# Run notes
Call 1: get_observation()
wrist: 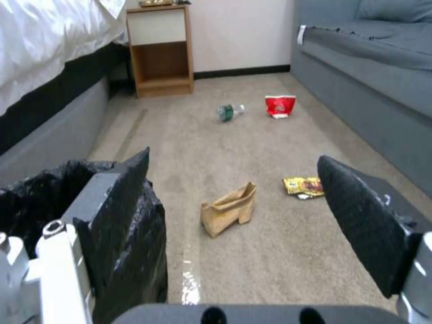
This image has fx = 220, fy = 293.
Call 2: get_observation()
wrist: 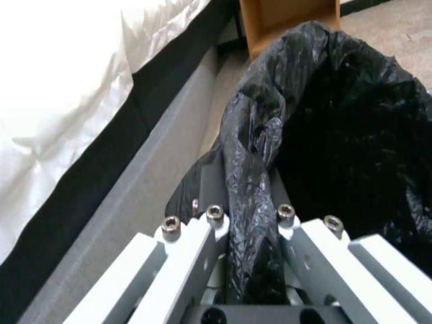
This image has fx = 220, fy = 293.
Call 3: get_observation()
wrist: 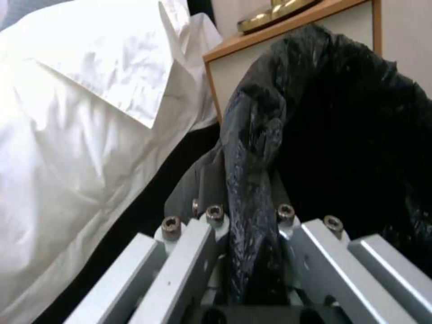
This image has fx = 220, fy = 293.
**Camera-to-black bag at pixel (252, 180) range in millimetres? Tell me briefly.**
Somewhere near 106 mm.

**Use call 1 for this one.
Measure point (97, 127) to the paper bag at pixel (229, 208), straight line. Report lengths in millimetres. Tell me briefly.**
They're about 814 mm apart.

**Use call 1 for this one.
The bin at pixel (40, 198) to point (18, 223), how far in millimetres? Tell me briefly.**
Looks like 38 mm.

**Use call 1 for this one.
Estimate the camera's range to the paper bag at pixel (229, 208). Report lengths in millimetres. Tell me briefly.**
Somewhere near 633 mm.

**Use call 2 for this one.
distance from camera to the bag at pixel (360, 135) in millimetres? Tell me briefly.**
Depth: 188 mm.

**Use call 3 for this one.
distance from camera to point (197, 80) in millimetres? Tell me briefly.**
Around 648 mm.

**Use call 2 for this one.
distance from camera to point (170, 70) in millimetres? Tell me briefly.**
About 643 mm from the camera.

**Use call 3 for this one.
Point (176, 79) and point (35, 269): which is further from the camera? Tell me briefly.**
That would be point (176, 79).

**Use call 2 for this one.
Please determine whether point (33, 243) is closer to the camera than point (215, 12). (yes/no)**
Yes.

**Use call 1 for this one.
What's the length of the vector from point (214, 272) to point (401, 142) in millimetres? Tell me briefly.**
They're about 707 mm apart.

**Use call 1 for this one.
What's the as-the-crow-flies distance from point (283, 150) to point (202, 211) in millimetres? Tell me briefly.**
roughly 481 mm

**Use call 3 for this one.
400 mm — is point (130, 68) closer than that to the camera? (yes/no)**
Yes.

